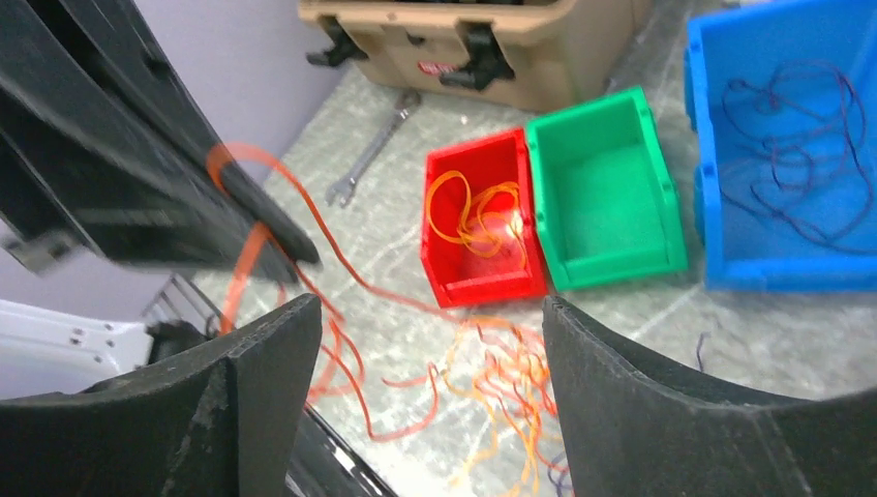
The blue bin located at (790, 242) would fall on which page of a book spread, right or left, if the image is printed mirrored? Left.
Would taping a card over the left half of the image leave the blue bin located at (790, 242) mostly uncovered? Yes.
